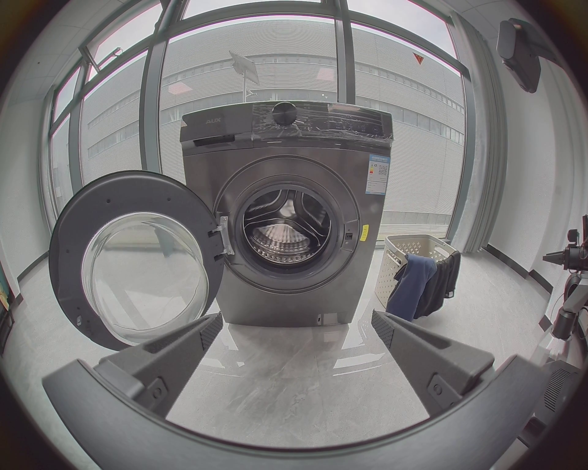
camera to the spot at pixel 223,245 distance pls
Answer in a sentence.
The z-distance from the camera to the spot at pixel 223,245 is 48.1 centimetres.
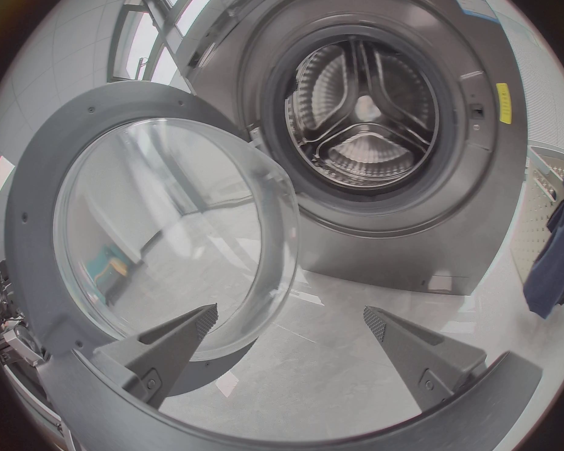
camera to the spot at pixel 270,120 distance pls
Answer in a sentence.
The z-distance from the camera to the spot at pixel 270,120 is 26.8 centimetres.
